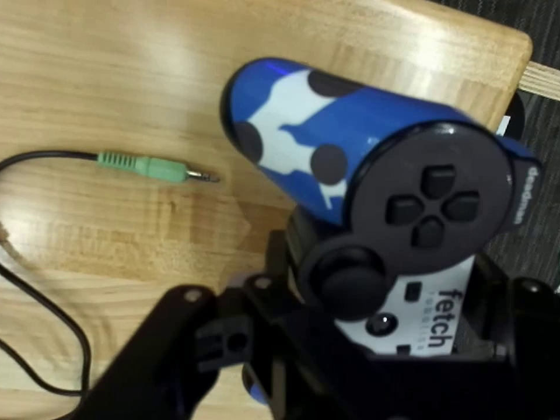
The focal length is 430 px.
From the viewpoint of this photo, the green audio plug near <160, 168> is 0.18 m away.
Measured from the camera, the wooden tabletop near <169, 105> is 0.18 m away.
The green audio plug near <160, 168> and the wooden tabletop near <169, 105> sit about 0.03 m from each other.
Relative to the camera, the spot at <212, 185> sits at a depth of 0.20 m.
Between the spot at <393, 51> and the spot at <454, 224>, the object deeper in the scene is the spot at <393, 51>.
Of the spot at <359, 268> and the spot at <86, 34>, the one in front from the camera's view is the spot at <359, 268>.
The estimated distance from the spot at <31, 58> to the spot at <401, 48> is 0.15 m.
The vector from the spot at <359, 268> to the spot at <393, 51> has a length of 0.11 m.
